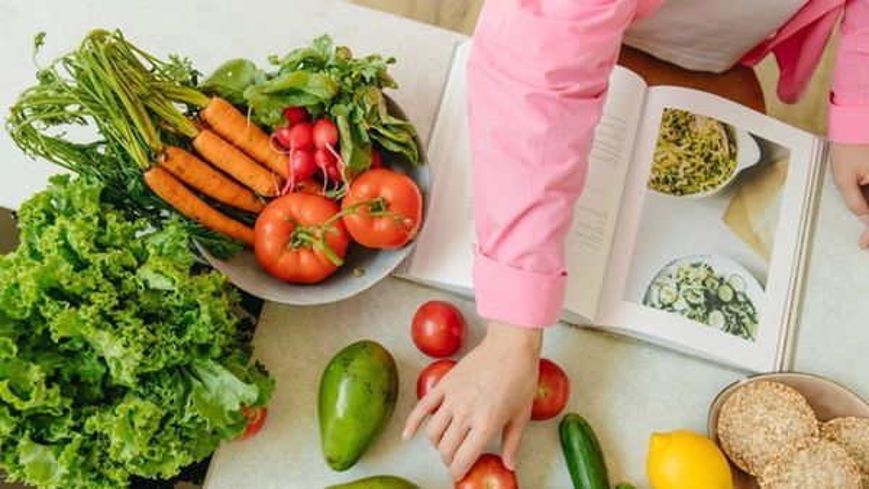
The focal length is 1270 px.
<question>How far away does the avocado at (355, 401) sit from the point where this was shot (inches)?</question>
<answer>~49.8in</answer>
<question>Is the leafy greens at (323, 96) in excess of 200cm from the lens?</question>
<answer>No</answer>
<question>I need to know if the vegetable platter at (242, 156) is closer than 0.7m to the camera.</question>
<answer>No</answer>
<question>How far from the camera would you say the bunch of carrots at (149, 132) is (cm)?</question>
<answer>~126.3cm</answer>
